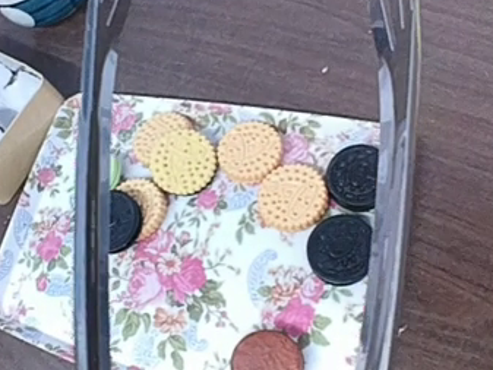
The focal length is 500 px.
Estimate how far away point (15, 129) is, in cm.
39.7
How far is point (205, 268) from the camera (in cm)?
33.8
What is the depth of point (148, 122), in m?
0.393
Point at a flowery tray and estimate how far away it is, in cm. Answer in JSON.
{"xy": [215, 277], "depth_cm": 33.4}
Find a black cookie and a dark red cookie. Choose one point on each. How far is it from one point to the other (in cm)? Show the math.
Black cookie: pixel (338, 243), depth ≈ 30.7 cm
Dark red cookie: pixel (266, 363), depth ≈ 28.4 cm
Gap across the image ≈ 8.4 cm
Depth gap = 30.7 - 28.4 = 2.3 cm
Distance = √(gap across the image² + depth gap²) = √(8.4² + 2.3²) = 8.7 cm
